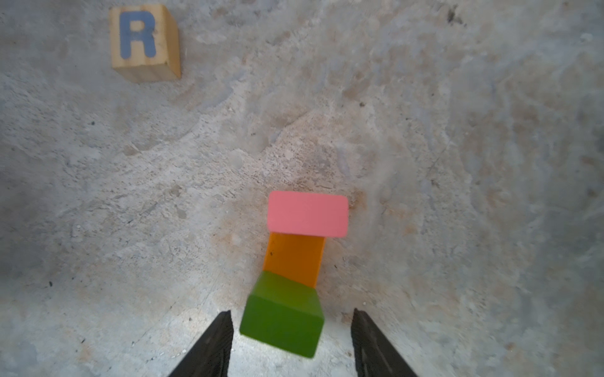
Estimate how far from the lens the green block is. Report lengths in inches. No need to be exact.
3
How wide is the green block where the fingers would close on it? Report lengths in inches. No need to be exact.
1
